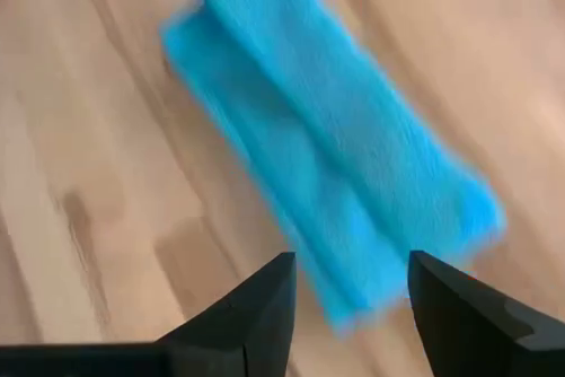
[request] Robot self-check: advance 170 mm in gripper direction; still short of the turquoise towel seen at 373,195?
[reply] no
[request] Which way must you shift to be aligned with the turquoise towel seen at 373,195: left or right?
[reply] right
